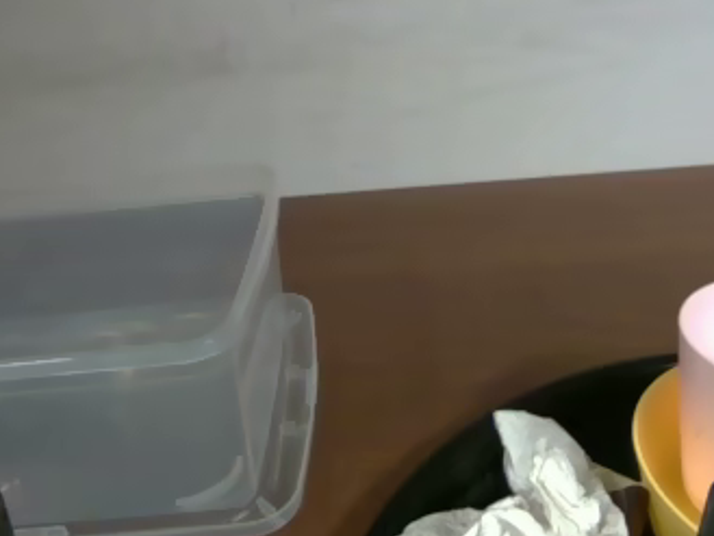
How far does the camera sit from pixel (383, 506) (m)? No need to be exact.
0.32 meters.
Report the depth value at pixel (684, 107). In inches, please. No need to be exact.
23 inches.
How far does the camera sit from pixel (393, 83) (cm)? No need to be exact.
59 centimeters.
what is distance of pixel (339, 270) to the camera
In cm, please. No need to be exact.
51 centimeters.
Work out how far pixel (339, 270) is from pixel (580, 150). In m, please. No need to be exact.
0.25 meters.
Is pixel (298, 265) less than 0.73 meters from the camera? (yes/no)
Yes.
